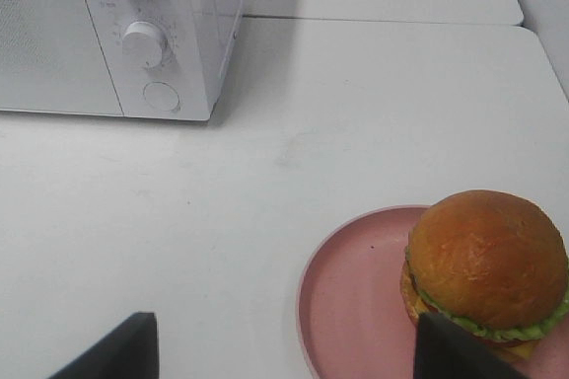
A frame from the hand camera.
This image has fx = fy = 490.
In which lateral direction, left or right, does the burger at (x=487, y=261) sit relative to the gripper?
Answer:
right
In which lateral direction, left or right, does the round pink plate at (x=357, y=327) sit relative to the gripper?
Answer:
right
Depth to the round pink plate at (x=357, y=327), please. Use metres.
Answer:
~0.376 m
